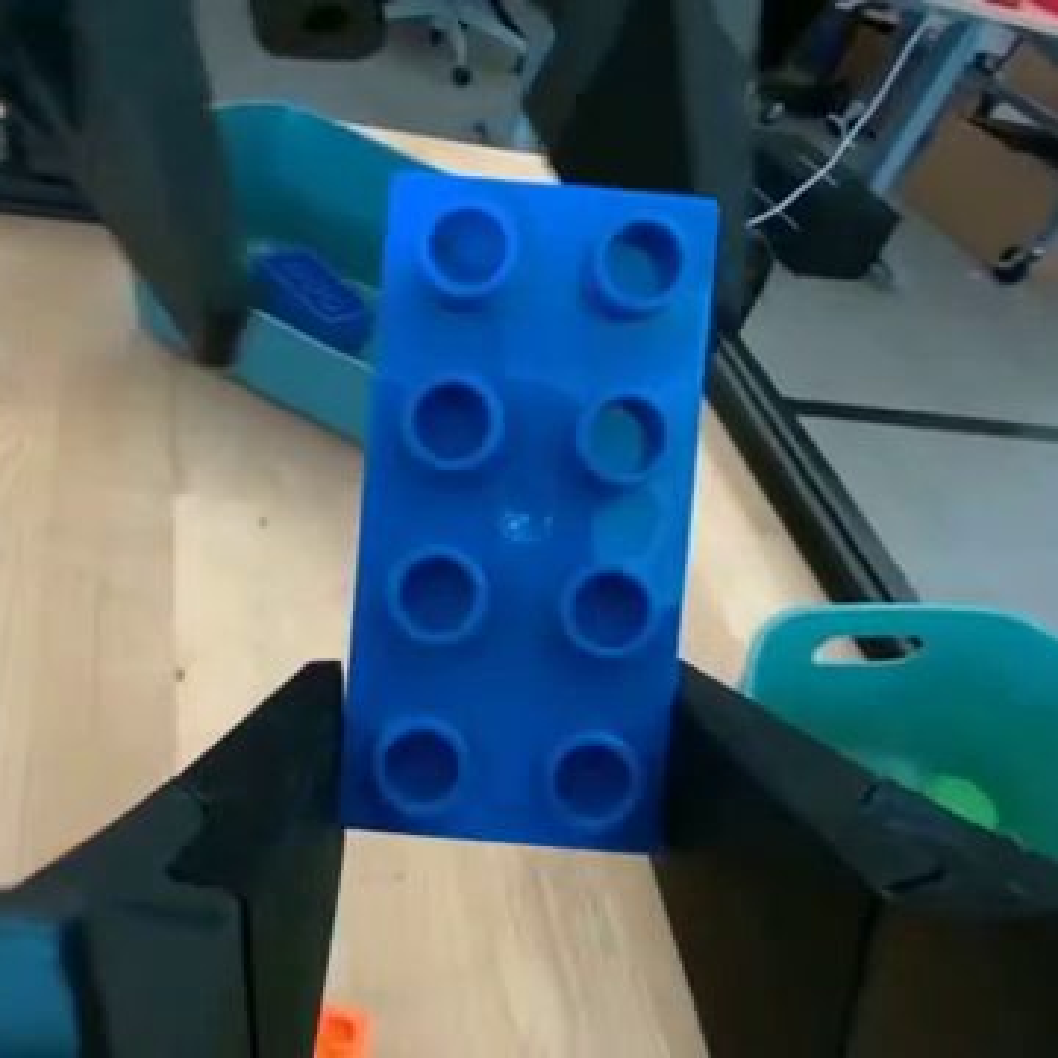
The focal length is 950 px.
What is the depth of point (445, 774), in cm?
9.0
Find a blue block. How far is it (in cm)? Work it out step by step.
Pixel: (548, 280)
Endpoints: (495, 840), (556, 187)
Apparent span = √((556 - 495)² + (840 - 187)²) = 656 px
Actual span ≈ 6.2 cm
Depth = focal length × actual span / apparent span = 950 × 6.2 / 656 = 9.0 cm
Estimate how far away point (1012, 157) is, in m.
2.928
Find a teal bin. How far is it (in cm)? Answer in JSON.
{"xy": [991, 709], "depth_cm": 34.0}
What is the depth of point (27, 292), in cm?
46.1
